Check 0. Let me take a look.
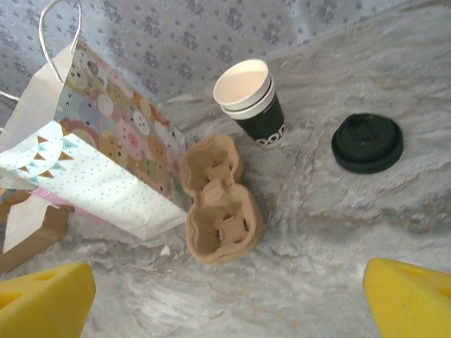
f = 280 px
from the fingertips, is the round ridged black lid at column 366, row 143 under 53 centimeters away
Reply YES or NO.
YES
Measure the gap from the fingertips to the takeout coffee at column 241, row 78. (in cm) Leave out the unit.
37.7
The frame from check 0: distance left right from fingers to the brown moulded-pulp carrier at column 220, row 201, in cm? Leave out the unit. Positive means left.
0.9
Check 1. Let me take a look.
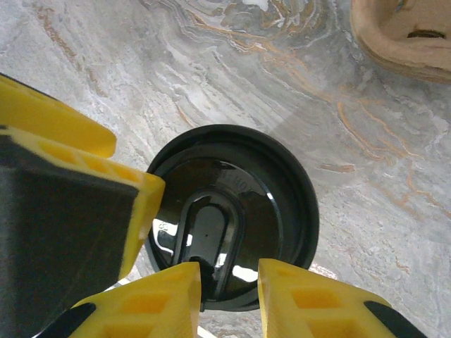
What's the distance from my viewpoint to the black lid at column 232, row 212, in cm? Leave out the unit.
10.9
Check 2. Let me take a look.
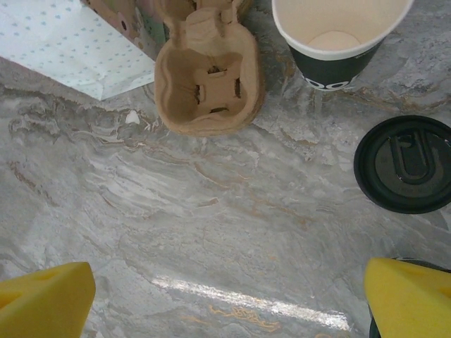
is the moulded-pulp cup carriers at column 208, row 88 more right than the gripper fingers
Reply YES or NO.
NO
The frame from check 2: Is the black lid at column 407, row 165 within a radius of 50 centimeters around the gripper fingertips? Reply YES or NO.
YES
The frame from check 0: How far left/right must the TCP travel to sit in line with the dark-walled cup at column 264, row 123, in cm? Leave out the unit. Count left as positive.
-5.8
